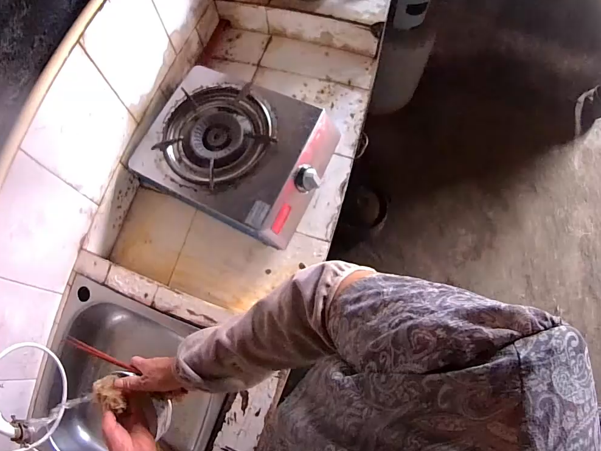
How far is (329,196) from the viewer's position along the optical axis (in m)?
0.804

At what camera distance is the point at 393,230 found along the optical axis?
1.413m

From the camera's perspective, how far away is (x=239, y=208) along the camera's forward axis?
27.12 inches

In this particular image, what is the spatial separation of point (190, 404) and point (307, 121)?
2.056 ft

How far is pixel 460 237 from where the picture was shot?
4.748 ft

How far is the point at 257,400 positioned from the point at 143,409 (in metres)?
0.190

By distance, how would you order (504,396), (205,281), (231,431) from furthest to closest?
(205,281) → (231,431) → (504,396)

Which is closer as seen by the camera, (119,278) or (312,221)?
(119,278)

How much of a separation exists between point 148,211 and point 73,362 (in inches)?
16.04

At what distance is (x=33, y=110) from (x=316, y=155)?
0.534m

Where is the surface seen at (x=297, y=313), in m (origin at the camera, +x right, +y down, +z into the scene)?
(-0.003, 0.092, 0.388)

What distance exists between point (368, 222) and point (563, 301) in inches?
39.57

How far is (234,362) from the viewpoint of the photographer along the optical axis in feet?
1.395

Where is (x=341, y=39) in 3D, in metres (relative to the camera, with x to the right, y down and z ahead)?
(0.113, -0.472, 0.876)

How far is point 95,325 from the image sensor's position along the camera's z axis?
0.698m

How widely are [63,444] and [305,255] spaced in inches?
26.30

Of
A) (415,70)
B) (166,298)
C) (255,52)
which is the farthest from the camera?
(415,70)

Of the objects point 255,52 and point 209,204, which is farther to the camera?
point 255,52

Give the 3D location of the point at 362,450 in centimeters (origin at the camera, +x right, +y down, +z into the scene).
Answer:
(4.2, 14.2, 20.4)

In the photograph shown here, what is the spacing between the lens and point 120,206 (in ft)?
2.509

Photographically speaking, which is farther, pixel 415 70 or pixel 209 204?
pixel 415 70

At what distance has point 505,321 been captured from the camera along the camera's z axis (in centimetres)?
17.4

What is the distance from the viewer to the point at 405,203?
4.643ft
